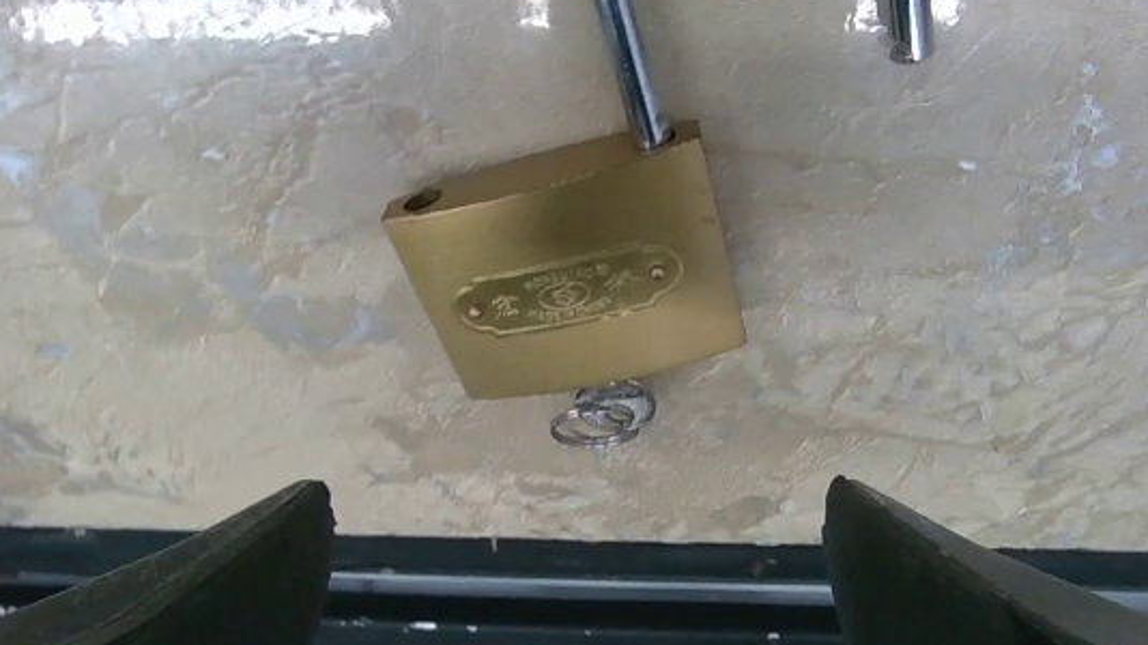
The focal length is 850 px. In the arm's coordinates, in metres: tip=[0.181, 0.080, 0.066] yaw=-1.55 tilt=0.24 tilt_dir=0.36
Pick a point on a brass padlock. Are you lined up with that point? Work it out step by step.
Brass padlock: at (564, 289)
Where the gripper would land: (595, 350)
Error right in the image ≈ -0.007 m
Error up in the image ≈ 0.016 m
Image right, in the arm's axes = (cos(yaw), sin(yaw)) = (cos(-1.55), sin(-1.55)) = (0.021, -1.000)
Image up, in the arm's axes = (-sin(yaw), cos(yaw)) = (1.000, 0.021)
Move = error right × image right + error up × image up = -0.007 × (0.021, -1.000) + 0.016 × (1.000, 0.021) = (0.016, 0.007) m
Target = tip + move = (0.181, 0.080) + (0.016, 0.007) = (0.197, 0.087) m
Length of the move = √(0.016² + 0.007²) = 0.017 m
Lined up (within 0.02 m)? 0.017 < 0.02, so yes
